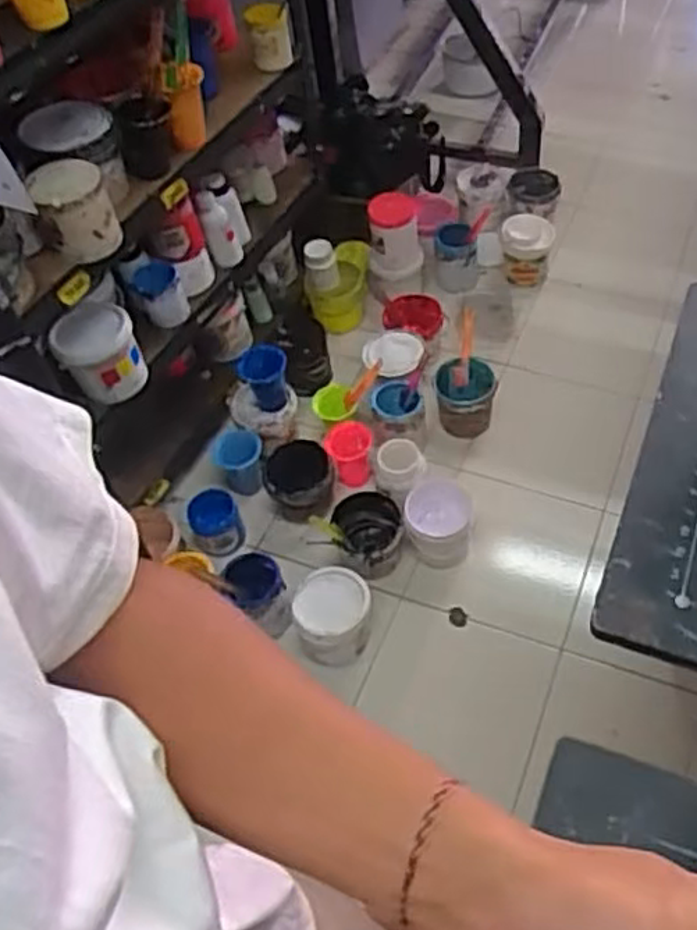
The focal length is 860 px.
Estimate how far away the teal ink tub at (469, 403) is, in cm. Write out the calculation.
Edges: (472, 356), (472, 440)
Actual size ~ 17.2 cm
Size in the image = 440 - 356 = 84 px
Distance = focal length * actual size / size in the image = 860 * 17.2 / 84 = 176.1 cm
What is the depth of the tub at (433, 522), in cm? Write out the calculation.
Edges: (437, 477), (437, 568)
Actual size ~ 16.2 cm
Size in the image = 568 - 477 = 91 px
Distance = focal length * actual size / size in the image = 860 * 16.2 / 91 = 153.1 cm
